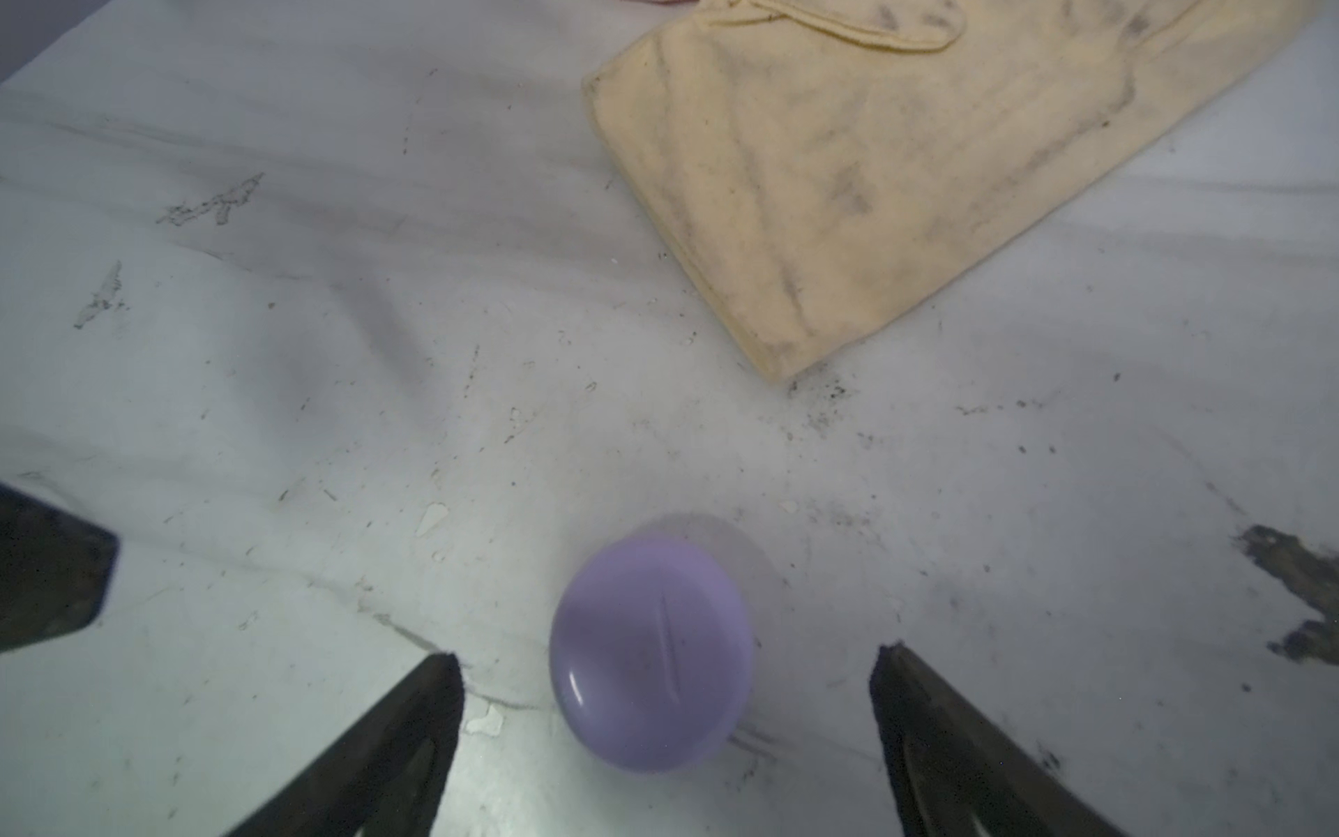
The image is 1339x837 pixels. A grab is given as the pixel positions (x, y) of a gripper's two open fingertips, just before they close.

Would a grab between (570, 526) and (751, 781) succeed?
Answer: Yes

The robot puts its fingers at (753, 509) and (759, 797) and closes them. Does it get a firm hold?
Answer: No

